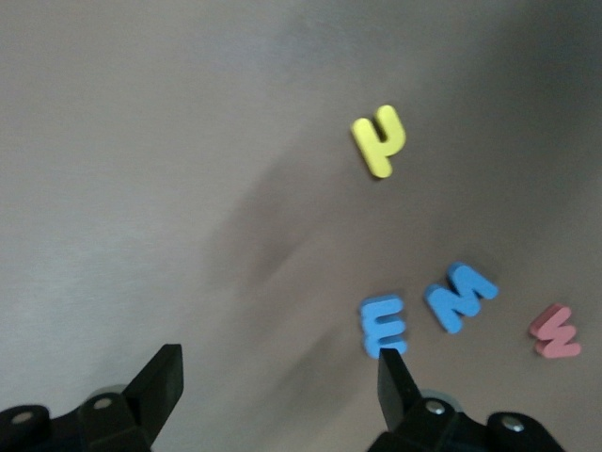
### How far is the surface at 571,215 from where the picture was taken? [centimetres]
Depth: 21.8 centimetres.

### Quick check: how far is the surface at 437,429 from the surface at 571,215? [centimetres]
About 18.6 centimetres apart.

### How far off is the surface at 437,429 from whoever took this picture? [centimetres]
Depth: 9.6 centimetres.

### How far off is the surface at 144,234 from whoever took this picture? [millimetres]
Estimated at 196 millimetres.

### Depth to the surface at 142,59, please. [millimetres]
That's 179 millimetres.

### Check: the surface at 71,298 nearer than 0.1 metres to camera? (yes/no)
No

